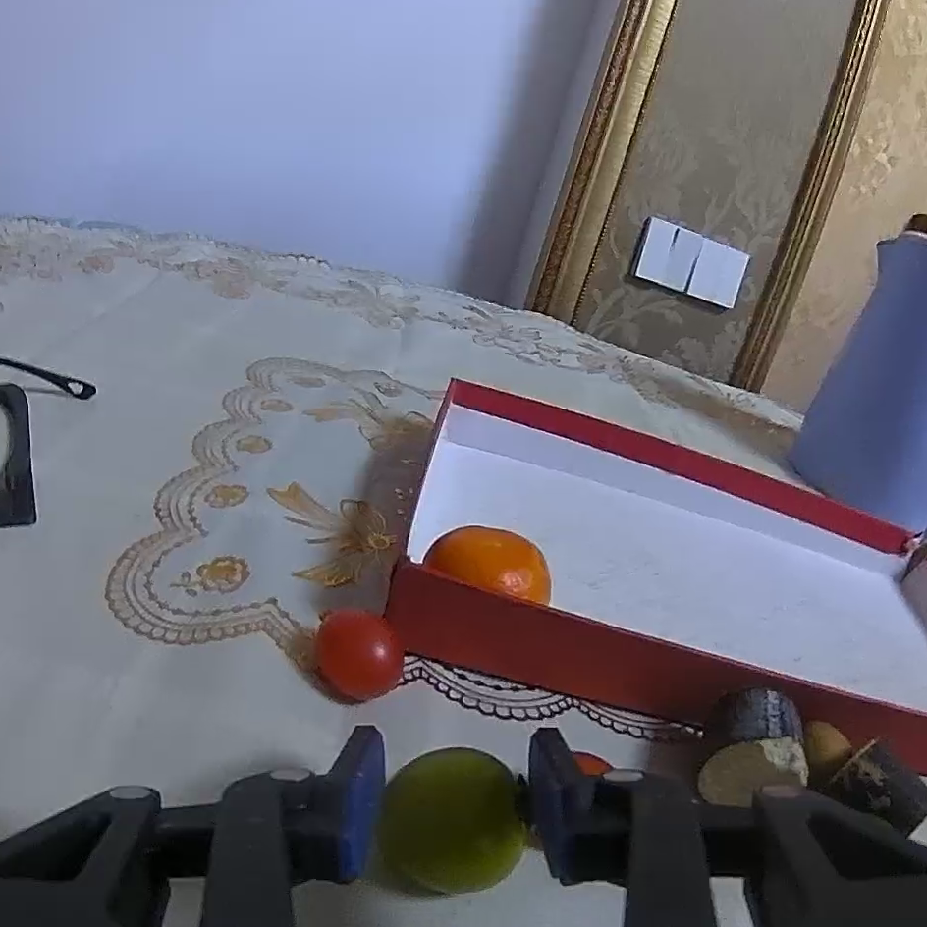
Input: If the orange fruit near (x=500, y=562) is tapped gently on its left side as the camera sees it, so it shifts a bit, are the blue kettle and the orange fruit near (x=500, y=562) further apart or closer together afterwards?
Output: Closer together
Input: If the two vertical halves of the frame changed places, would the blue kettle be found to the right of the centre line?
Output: No
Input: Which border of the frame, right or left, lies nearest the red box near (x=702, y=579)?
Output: Right
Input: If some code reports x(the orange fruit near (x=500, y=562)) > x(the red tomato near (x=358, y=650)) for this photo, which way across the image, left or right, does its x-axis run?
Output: Right
